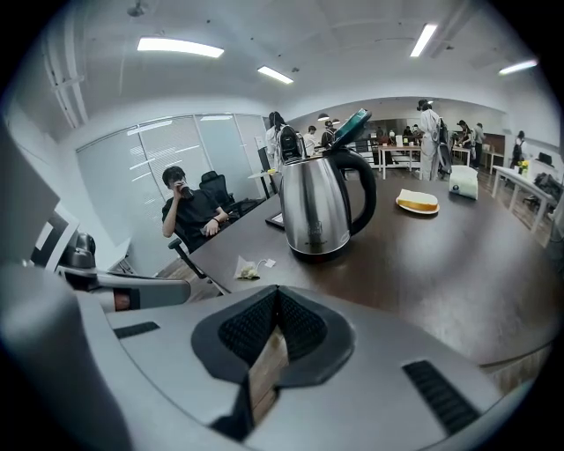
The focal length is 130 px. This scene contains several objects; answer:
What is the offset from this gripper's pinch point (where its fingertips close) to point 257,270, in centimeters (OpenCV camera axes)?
(-5.0, 5.6, 20.9)

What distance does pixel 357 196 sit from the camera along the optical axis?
1.724ft

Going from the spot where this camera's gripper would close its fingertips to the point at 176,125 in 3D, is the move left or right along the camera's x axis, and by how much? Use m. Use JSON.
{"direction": "left", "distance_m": 1.939}

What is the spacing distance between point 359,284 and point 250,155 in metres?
3.62

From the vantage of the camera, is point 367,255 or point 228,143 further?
point 228,143

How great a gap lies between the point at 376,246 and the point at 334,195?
0.549ft

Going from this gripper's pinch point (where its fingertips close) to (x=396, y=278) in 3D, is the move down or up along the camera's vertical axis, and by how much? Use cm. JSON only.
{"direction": "down", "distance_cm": 4.7}

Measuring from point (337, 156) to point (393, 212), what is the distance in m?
0.29

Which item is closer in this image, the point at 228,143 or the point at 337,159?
the point at 337,159

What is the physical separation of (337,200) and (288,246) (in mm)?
182

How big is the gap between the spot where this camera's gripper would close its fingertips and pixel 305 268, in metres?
0.20

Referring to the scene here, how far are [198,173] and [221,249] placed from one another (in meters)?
2.55

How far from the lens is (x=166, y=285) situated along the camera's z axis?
122 millimetres

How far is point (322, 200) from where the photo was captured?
243 mm

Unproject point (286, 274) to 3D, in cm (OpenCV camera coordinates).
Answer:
(1.3, 10.6, 28.6)

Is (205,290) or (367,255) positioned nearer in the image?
(367,255)

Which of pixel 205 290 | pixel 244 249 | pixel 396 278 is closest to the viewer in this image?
pixel 396 278

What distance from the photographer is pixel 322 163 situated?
0.23 meters

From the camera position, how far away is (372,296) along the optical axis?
0.19m

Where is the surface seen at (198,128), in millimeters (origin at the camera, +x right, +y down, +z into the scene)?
(-1656, -1985, 2063)

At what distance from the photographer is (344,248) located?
290 mm

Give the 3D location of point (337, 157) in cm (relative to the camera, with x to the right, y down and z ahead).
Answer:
(11.4, -13.9, 23.7)

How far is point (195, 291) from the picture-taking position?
127.8cm

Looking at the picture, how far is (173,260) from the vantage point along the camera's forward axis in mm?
1951

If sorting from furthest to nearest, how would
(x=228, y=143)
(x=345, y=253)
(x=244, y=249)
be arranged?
1. (x=228, y=143)
2. (x=244, y=249)
3. (x=345, y=253)

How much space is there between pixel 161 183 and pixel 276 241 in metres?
2.54

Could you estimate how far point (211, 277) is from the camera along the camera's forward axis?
0.33 metres
